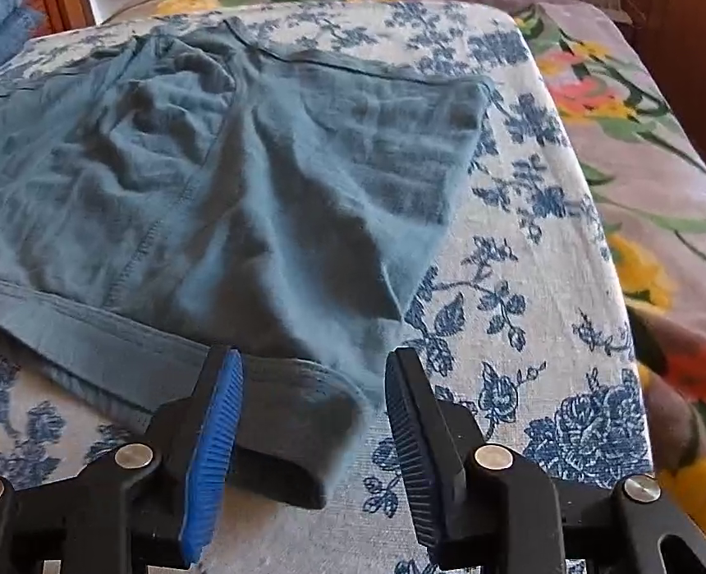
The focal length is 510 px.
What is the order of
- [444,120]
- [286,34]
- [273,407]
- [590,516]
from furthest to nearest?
[286,34] > [444,120] > [273,407] > [590,516]

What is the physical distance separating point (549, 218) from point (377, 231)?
0.237 ft

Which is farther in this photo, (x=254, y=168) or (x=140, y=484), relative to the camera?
(x=254, y=168)

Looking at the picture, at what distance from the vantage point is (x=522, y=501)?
70 mm

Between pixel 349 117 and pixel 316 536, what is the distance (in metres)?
0.194

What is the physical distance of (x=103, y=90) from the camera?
280 millimetres

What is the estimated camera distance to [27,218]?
7.83 inches

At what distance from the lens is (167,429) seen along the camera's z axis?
0.087m

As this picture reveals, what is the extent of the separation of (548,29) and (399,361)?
127.0cm

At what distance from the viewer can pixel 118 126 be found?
0.242m

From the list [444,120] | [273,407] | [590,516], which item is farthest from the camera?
[444,120]

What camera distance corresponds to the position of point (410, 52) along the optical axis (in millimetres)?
301

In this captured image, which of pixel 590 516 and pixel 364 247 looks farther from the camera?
pixel 364 247

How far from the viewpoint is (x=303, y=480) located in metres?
0.125

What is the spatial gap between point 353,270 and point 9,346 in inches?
5.19

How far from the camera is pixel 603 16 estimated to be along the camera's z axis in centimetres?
119.7

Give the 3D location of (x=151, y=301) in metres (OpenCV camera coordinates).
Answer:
(-0.069, 0.006, 0.165)

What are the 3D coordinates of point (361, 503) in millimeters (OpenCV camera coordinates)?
(3, 57, 125)

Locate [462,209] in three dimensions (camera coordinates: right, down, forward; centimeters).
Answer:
(4.4, -3.0, 19.8)

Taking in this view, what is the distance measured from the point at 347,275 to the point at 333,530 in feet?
0.271

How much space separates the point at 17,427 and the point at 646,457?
19.5 cm

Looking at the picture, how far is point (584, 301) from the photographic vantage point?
164 millimetres

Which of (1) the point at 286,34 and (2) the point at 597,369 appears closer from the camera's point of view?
(2) the point at 597,369
